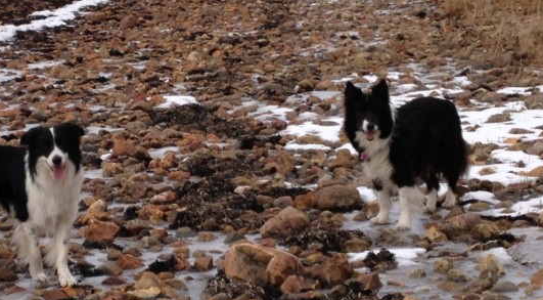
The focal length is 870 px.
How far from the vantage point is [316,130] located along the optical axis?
30.6 ft

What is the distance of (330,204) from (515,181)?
1.52 m

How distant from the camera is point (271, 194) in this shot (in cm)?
739

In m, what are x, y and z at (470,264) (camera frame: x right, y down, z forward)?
(1.25, 0.72, 5.65)

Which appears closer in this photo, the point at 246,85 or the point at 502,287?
the point at 502,287

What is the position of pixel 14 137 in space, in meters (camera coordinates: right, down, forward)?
(-2.87, -0.14, 9.58)

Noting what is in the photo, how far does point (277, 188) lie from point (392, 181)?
1.05 m

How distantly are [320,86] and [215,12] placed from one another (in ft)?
29.7

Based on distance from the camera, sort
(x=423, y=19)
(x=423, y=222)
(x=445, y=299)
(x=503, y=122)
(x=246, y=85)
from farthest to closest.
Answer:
1. (x=423, y=19)
2. (x=246, y=85)
3. (x=503, y=122)
4. (x=423, y=222)
5. (x=445, y=299)

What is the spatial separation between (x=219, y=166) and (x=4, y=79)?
21.4ft

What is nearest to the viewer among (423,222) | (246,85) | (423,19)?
(423,222)

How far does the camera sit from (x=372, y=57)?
1271 centimetres

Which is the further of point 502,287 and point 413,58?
point 413,58

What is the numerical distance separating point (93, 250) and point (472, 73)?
6.49 metres

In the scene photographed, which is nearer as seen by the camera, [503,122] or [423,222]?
[423,222]

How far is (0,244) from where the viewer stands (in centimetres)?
660

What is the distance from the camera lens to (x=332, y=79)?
1170 cm

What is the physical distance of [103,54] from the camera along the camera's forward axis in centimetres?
1526

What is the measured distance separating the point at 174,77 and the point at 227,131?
11.1ft

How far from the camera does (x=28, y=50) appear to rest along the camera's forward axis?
636 inches

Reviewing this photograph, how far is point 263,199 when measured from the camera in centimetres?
724

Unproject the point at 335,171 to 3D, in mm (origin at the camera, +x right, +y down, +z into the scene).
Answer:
(573, 193, 7940)

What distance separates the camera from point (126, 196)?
299 inches
